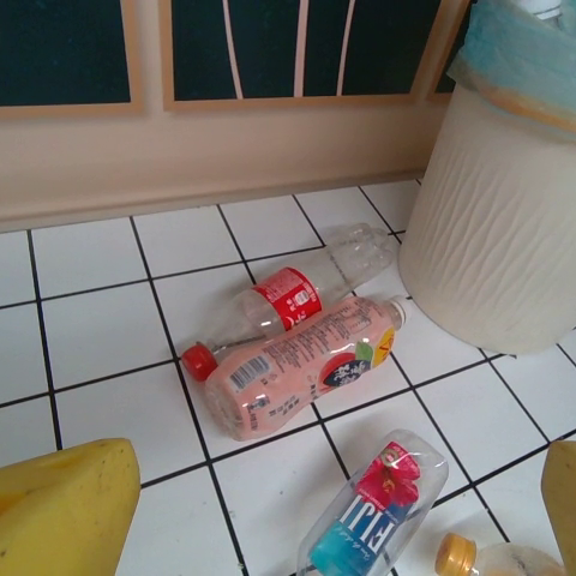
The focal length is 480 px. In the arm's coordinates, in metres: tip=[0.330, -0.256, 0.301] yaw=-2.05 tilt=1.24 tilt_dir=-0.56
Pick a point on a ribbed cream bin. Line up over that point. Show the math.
Ribbed cream bin: pixel (534, 221)
Spot straight below the gripper: below the picture
Offset right in the picture ≈ 0.186 m
Offset up in the picture ≈ 0.263 m
Picture right, in the arm's axes = (cos(yaw), sin(yaw)) = (cos(-2.05), sin(-2.05)) = (-0.461, -0.887)
Picture up, in the arm's axes = (-sin(yaw), cos(yaw)) = (0.887, -0.461)
Move = offset right × picture right + offset up × picture up = 0.186 × (-0.461, -0.887) + 0.263 × (0.887, -0.461) = (0.148, -0.286) m
Goal = tip + move = (0.330, -0.256) + (0.148, -0.286) = (0.478, -0.542) m
Length of the move = √(0.148² + (-0.286)²) = 0.322 m
Lined up to begin with (within 0.02 m)? 0.322 ≥ 0.02, so no
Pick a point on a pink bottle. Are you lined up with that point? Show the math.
Pink bottle: pixel (270, 378)
Spot straight below the gripper: below the picture
Offset right in the picture ≈ 0.000 m
Offset up in the picture ≈ 0.162 m
Picture right, in the arm's axes = (cos(yaw), sin(yaw)) = (cos(-2.05), sin(-2.05)) = (-0.461, -0.887)
Picture up, in the arm's axes = (-sin(yaw), cos(yaw)) = (0.887, -0.461)
Move = offset right × picture right + offset up × picture up = 0.000 × (-0.461, -0.887) + 0.162 × (0.887, -0.461) = (0.144, -0.075) m
Goal = tip + move = (0.330, -0.256) + (0.144, -0.075) = (0.474, -0.331) m
Length of the move = √(0.144² + (-0.075)²) = 0.162 m
Lined up (within 0.02 m)? 0.162 ≥ 0.02, so no
